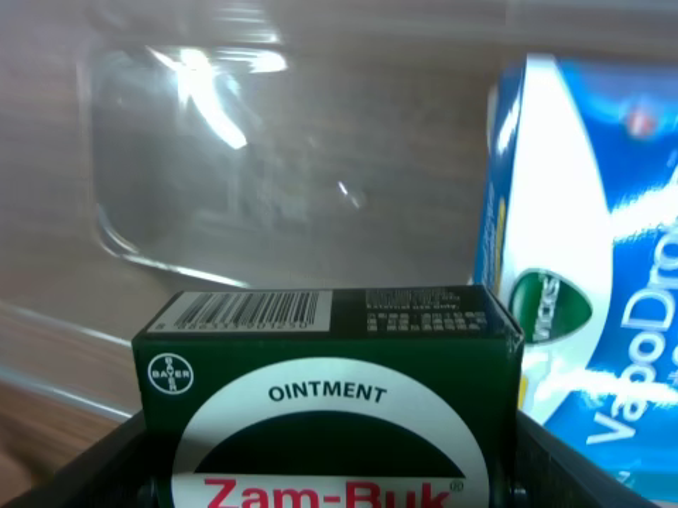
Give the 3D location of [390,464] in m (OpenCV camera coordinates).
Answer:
(0.009, 0.035, 0.077)

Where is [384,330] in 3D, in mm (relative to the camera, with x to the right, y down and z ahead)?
(7, 12, 74)

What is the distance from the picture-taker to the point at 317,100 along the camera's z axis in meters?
0.20

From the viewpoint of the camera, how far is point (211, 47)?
208 millimetres

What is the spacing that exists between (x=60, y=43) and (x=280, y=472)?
248mm

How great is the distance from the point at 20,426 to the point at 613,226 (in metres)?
0.39

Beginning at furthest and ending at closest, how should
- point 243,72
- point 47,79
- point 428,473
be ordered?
point 47,79 > point 243,72 > point 428,473

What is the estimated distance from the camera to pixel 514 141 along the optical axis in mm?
104

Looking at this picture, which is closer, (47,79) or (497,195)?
(497,195)

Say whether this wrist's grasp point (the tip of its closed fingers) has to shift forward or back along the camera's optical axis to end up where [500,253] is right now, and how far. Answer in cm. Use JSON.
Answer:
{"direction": "forward", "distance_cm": 1.7}

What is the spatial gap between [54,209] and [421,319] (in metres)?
0.26

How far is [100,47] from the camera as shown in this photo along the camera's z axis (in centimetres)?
22.5

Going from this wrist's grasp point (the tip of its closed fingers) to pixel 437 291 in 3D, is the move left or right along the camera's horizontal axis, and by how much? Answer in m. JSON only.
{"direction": "right", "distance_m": 0.018}

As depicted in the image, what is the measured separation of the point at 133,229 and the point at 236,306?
0.627 ft

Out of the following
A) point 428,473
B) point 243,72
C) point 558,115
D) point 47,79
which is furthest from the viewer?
point 47,79

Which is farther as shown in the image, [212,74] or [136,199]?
[136,199]

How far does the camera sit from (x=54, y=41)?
9.16 inches

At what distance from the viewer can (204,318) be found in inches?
3.15

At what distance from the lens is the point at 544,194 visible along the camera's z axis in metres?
0.10

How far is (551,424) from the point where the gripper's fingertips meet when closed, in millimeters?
60

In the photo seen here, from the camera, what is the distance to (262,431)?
3.00 inches

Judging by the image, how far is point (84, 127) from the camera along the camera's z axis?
241 mm

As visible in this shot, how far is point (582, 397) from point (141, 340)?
0.10 metres

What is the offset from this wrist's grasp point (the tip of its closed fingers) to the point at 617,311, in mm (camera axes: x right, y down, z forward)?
(66, -21, 13)

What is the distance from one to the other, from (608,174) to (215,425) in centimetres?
9.5

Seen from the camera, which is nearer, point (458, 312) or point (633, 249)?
point (458, 312)

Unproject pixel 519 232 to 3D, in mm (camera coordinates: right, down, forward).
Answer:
(43, -5, 108)
